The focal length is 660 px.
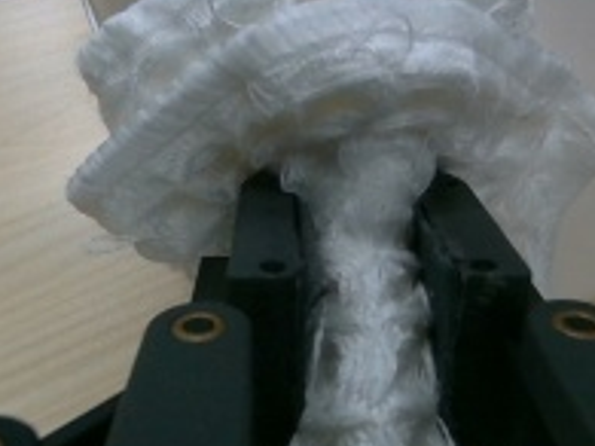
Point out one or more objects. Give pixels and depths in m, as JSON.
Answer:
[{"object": "white gauzy cloth", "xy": [367, 68], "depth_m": 0.084}]

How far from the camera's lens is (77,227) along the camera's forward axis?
0.275m

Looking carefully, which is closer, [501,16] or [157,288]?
[501,16]

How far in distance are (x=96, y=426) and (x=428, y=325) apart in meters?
0.041

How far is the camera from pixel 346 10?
86 mm

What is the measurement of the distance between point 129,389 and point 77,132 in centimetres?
28.0

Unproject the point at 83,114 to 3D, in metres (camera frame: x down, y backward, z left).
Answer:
(-0.055, -0.329, 0.107)

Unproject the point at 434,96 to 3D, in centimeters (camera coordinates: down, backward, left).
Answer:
(-1.7, -8.7, -1.8)

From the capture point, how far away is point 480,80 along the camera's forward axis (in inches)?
3.47

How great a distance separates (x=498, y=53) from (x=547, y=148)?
28mm

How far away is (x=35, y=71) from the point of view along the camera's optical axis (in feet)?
1.187

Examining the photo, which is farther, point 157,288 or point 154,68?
point 157,288

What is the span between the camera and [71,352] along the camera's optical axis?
0.763 ft

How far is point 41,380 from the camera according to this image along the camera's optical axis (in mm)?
226

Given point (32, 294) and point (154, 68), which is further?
point (32, 294)

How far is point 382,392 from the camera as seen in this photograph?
0.078 meters

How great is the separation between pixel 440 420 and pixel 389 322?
0.013 m

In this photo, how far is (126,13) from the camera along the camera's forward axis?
9.7cm
